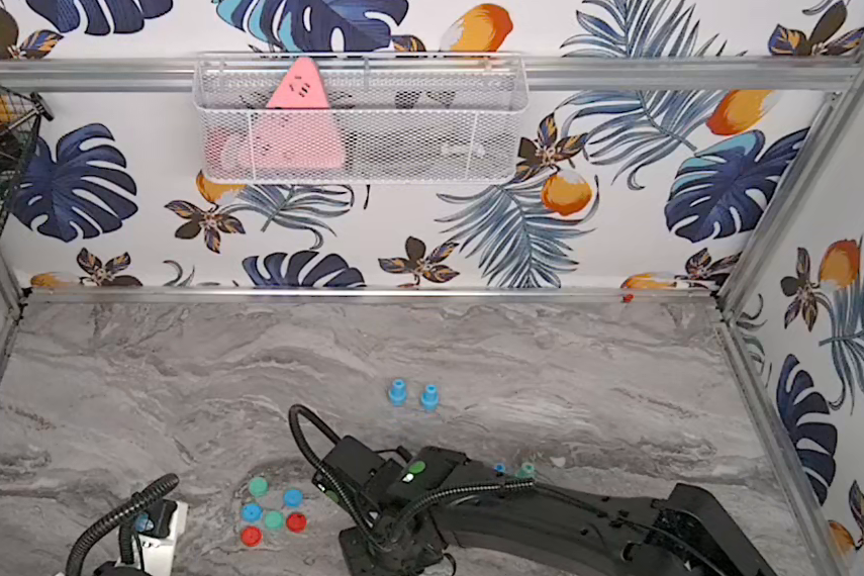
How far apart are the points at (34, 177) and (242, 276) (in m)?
0.35
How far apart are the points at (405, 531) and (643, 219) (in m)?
0.76
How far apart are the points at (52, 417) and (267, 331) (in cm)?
34.6
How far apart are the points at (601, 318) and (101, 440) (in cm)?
79.8
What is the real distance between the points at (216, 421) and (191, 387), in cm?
7.9
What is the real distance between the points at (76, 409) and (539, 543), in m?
0.76
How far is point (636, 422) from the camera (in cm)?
109.2
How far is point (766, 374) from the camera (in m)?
1.19
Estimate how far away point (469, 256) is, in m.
1.23
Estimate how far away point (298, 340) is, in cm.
118.8
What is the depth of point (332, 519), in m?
0.99
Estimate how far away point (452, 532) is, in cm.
63.2
